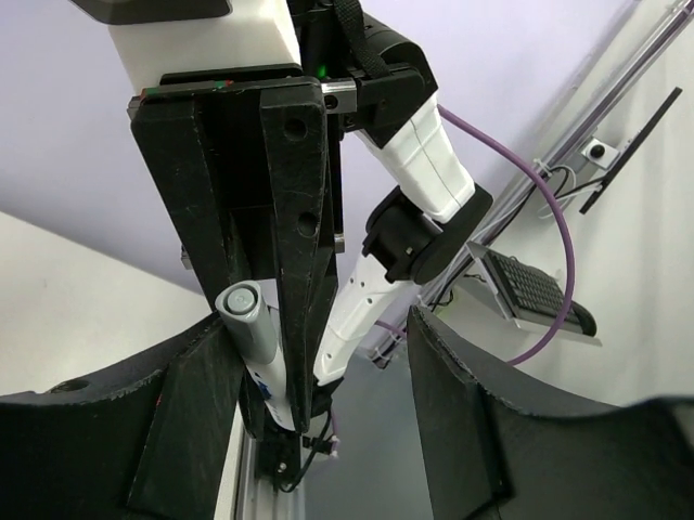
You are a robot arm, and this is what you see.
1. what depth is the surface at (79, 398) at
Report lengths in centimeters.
about 6.4 cm
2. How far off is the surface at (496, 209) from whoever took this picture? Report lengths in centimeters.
about 85.3 cm
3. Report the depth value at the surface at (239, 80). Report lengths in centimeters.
about 14.9 cm
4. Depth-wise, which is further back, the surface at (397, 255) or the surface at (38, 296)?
the surface at (38, 296)
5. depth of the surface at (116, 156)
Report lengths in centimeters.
about 70.4 cm
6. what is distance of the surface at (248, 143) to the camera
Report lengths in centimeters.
about 15.3 cm
